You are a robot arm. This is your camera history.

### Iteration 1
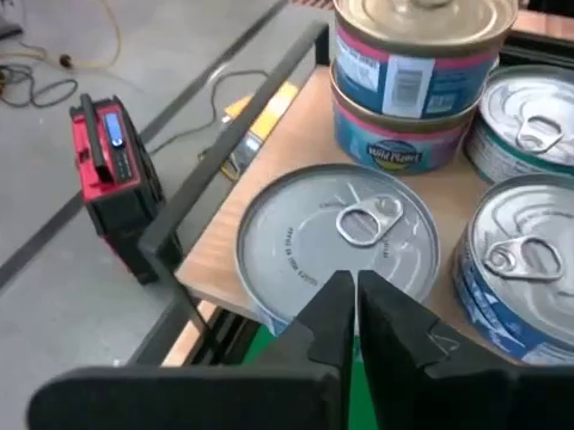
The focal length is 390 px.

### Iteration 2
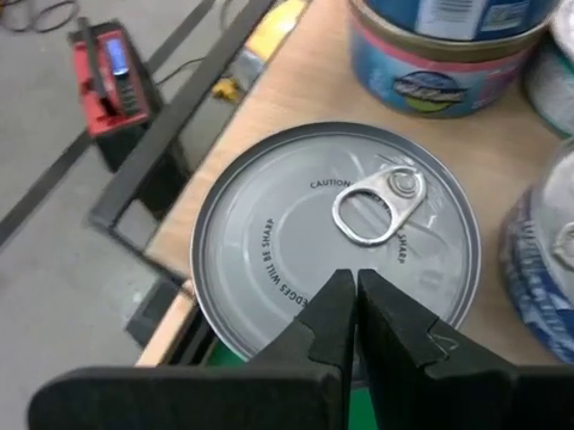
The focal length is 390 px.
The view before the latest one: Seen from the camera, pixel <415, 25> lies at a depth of 166 mm.
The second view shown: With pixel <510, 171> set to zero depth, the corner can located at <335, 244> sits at -35 mm.
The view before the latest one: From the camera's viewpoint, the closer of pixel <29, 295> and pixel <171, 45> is pixel <29, 295>.
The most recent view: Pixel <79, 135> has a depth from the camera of 1502 mm.
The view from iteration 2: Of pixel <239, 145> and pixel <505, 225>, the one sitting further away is pixel <239, 145>.
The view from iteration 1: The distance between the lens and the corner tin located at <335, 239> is 163 mm.
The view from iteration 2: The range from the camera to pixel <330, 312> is 77 mm.
